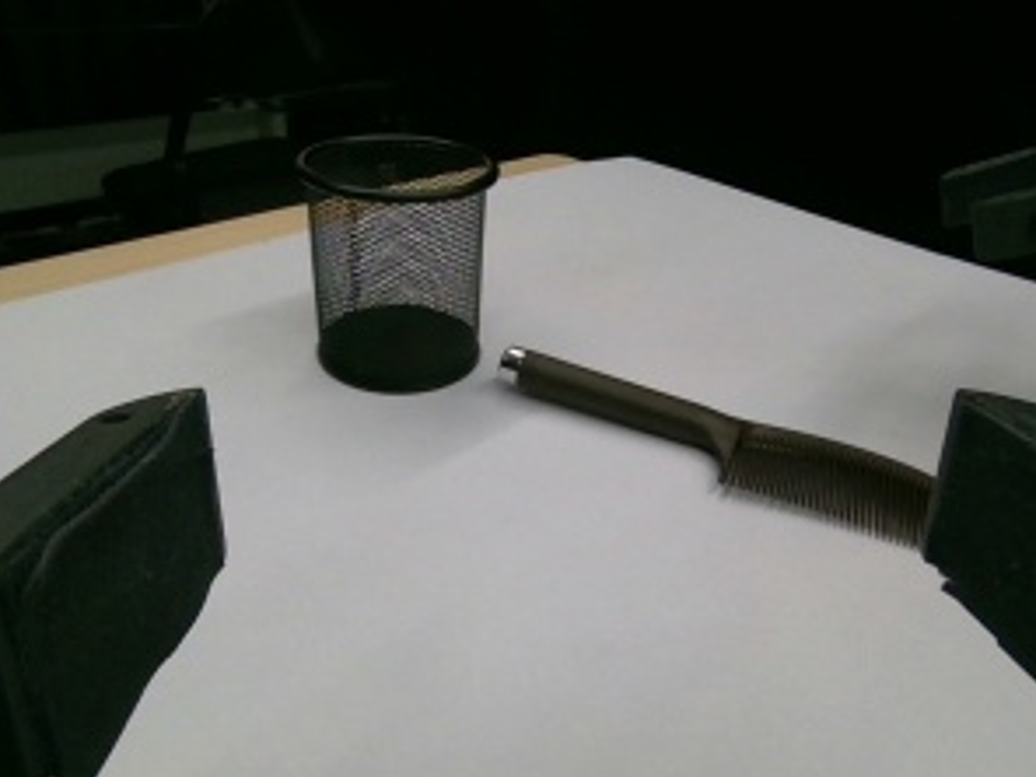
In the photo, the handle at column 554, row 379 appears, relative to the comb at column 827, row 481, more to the left.
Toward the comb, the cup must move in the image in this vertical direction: down.
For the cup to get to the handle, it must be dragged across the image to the right.
